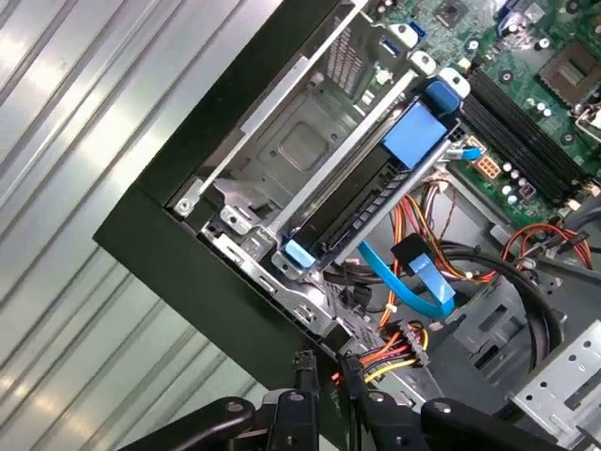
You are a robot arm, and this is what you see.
The nearer to the camera, of pixel x=105, y=181 and pixel x=210, y=200, is pixel x=210, y=200.
Of pixel x=31, y=238 and pixel x=369, y=41, the one with the larger depth is pixel x=31, y=238.
The actual distance between pixel x=210, y=200 and the disk near x=353, y=196 is close to 7 cm.
Out of the disk near x=353, y=196 and pixel x=121, y=324, closest to the camera is the disk near x=353, y=196.
The depth of pixel x=577, y=75 is 31 cm.
Pixel x=311, y=314 sits 19 cm from the camera.
The vector from pixel x=311, y=314 to pixel x=577, y=75 has a length of 31 cm.
